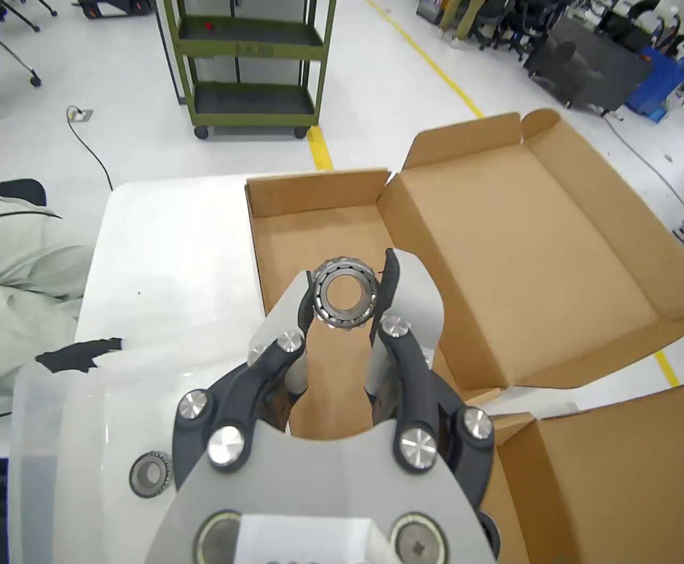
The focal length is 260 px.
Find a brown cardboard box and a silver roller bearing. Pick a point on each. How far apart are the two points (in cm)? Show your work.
Brown cardboard box: at (559, 279), depth ~ 27.7 cm
Silver roller bearing: at (350, 318), depth ~ 12.1 cm
Gap in the image plane ~ 24.8 cm
Depth gap = 27.7 - 12.1 = 15.6 cm
Straight-line distance = sqrt(gap in the image plane**2 + depth gap**2) = sqrt(24.8**2 + 15.6**2) = 29.3 cm
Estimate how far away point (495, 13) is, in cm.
232.6
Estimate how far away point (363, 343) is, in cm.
30.6
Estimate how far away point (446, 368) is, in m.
0.300
